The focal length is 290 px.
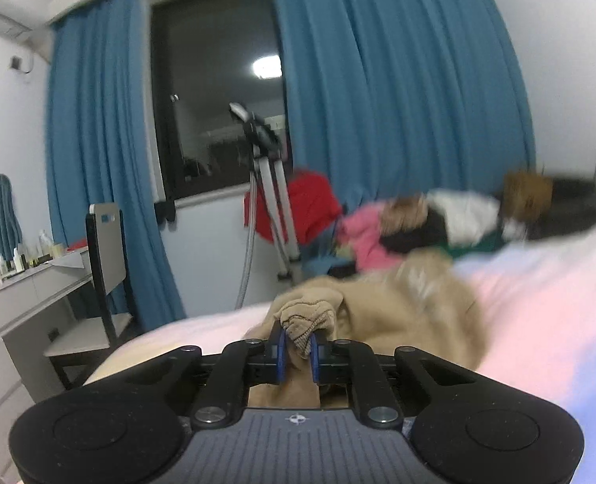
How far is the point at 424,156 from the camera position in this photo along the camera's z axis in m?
1.569

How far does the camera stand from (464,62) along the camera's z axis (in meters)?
1.435

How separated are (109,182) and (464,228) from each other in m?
1.881

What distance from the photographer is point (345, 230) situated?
4.296 feet

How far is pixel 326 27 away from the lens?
4.445ft

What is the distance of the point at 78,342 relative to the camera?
1004 millimetres

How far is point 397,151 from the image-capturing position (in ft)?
5.085

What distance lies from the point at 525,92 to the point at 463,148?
0.850 meters

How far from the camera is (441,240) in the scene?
113.1 cm

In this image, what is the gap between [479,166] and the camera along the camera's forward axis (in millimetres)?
1568

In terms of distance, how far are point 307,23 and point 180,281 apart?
1.701m

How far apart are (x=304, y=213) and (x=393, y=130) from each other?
0.775m

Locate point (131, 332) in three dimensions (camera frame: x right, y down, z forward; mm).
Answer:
(-839, 446, 1259)

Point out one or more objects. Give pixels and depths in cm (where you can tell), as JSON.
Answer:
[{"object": "tan garment", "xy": [394, 310]}, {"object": "red garment", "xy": [307, 205], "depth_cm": 125.9}, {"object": "tripod", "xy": [272, 205], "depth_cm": 103.7}, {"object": "desk", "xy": [26, 291]}]

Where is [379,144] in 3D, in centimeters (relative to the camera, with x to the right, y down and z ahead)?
(45.0, -54.4, 152.9)
